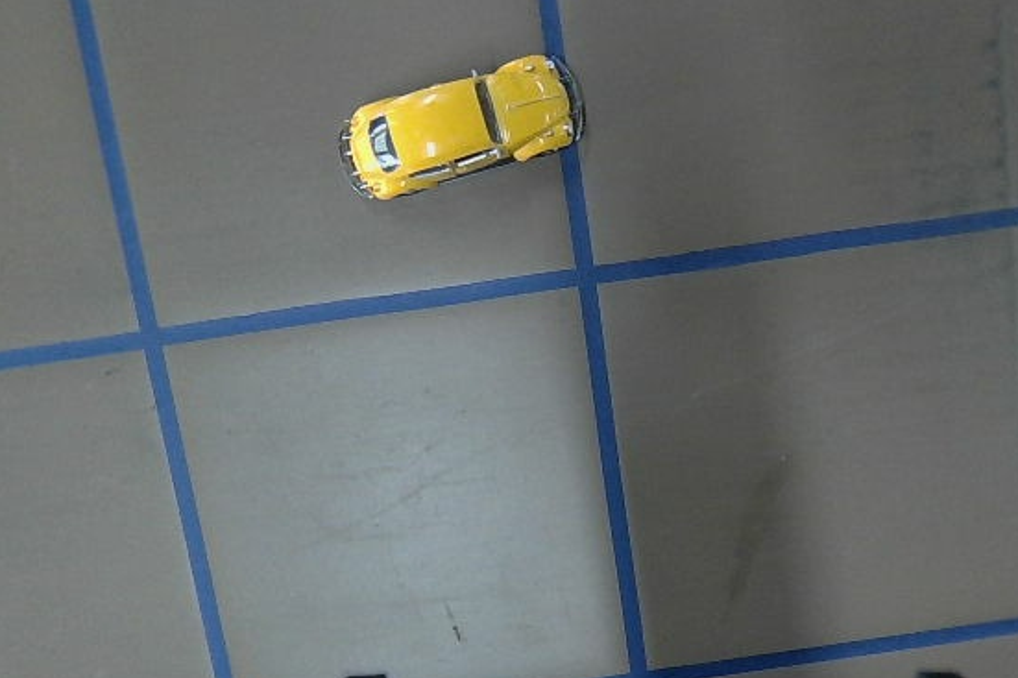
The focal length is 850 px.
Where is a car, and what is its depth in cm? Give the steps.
Pixel: (411, 143)
Edges: (447, 82), (474, 172)
Size in the image = sqrt((474 - 447)^2 + (172 - 82)^2) = 94 px
Real size: about 4.5 cm
Distance from the camera = focal length * real size / size in the image = 850 * 4.5 / 94 = 40.7 cm
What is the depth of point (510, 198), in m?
0.466
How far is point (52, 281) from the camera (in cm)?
46.4
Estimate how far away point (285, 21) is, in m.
0.448
